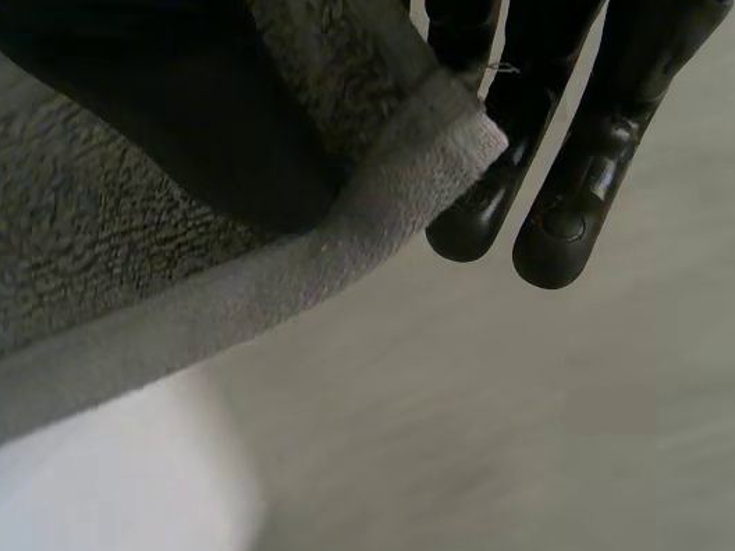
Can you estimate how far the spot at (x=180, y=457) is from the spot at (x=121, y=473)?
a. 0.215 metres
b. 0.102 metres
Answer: b.
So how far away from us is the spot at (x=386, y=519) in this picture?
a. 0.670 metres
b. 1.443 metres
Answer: a.
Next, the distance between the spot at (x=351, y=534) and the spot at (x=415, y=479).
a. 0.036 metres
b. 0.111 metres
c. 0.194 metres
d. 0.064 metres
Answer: b.
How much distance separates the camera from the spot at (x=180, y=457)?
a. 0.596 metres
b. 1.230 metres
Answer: a.
